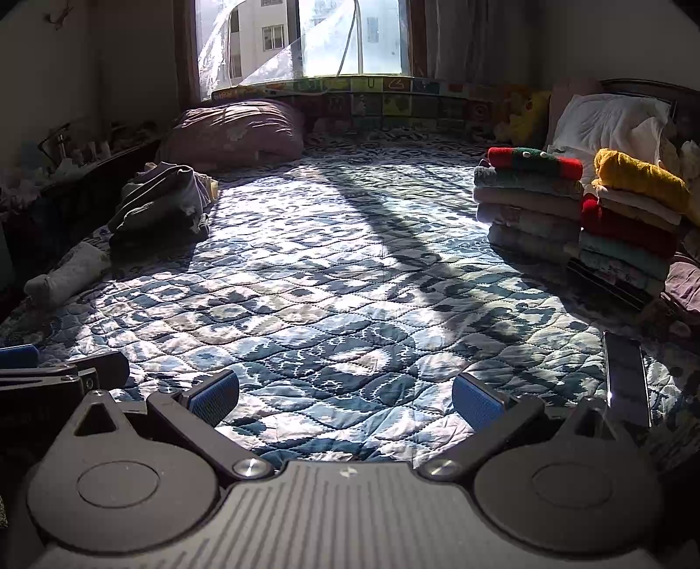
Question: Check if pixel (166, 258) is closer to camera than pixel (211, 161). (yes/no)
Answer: yes

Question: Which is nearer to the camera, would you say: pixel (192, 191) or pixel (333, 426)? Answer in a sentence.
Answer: Pixel (333, 426) is the nearer one.

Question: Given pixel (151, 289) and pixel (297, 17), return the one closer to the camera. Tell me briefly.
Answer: Pixel (151, 289), it seems.

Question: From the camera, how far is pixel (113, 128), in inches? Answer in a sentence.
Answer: The depth is 64.3 inches.

